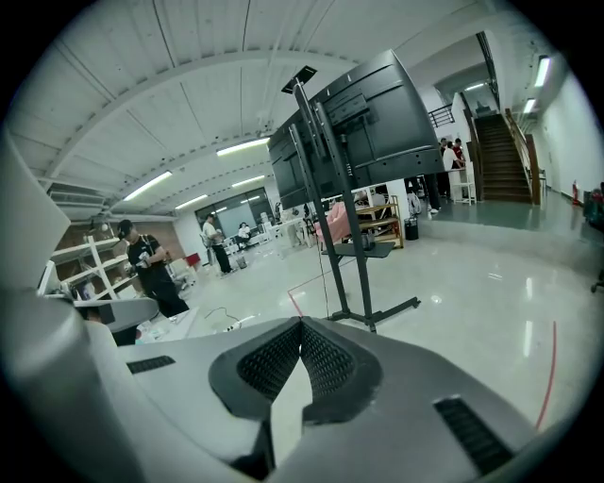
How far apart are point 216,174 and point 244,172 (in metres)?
1.031

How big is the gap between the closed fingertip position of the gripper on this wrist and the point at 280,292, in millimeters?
1912

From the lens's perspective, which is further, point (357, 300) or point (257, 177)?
point (257, 177)

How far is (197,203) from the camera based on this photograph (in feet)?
14.852

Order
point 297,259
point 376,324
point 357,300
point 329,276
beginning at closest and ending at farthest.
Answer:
point 376,324 < point 357,300 < point 329,276 < point 297,259

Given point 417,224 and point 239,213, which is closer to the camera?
point 417,224

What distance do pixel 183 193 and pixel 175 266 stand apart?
2442mm

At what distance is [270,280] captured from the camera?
2.387 m

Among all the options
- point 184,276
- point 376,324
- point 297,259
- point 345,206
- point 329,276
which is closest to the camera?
point 345,206

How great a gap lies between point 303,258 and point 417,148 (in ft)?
8.736

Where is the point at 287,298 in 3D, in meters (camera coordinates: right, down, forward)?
(-0.188, 0.657, 1.723)

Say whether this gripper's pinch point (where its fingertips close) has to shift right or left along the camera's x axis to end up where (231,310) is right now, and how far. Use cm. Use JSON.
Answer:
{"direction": "left", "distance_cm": 97.2}

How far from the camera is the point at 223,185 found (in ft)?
14.659

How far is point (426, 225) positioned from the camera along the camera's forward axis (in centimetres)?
192.2

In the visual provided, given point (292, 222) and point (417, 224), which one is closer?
point (417, 224)

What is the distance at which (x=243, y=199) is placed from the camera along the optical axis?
16.170 feet

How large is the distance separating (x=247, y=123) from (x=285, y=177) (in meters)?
2.233

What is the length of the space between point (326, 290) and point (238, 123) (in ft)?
10.424

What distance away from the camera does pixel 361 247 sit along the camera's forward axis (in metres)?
0.752

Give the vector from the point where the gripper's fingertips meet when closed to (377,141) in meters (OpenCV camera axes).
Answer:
(0.374, -0.560, 0.452)

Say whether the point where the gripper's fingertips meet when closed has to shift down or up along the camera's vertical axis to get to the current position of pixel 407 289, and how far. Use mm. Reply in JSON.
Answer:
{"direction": "down", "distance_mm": 364}

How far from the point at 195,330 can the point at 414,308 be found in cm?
186.1

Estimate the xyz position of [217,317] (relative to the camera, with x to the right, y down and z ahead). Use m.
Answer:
(-1.163, 0.979, 1.676)

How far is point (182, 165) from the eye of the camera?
2.252 m

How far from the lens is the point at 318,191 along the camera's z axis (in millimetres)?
826

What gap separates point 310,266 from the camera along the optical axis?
8.007 ft

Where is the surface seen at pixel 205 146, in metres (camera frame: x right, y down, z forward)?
(-2.011, -2.061, 2.274)
